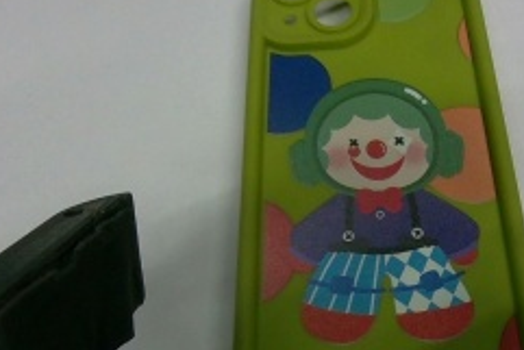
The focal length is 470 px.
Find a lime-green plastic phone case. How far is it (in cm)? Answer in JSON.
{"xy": [390, 335], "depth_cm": 11.6}
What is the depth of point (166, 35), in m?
0.174
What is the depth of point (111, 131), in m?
0.160
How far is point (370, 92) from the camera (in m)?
0.144
